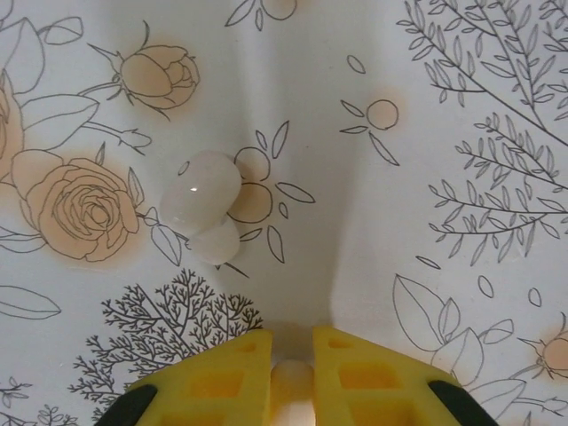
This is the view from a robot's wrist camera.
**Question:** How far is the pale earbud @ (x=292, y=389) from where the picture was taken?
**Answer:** Close to 0.094 m.

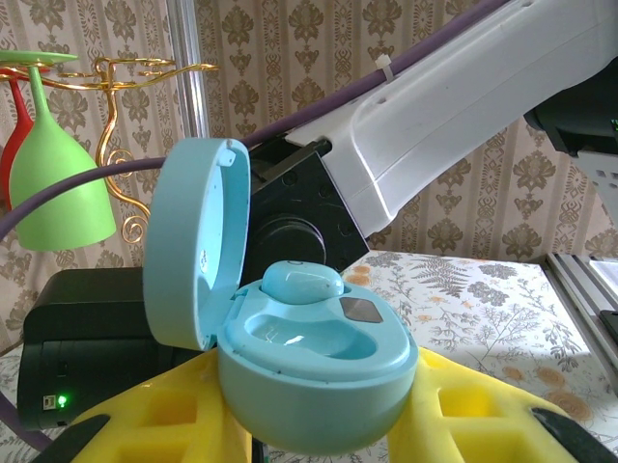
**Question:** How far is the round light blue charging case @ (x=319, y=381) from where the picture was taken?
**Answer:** Close to 0.057 m.

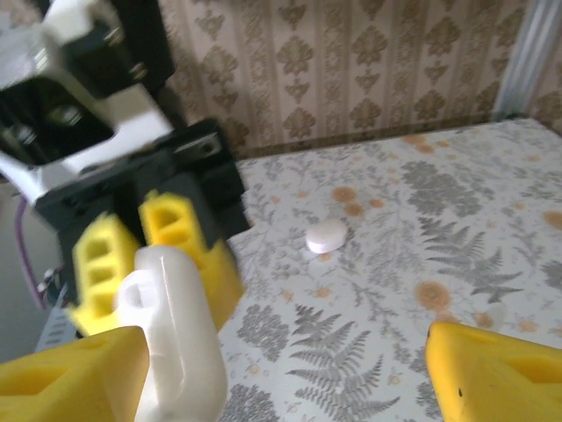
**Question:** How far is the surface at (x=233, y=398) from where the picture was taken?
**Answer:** Close to 0.342 m.

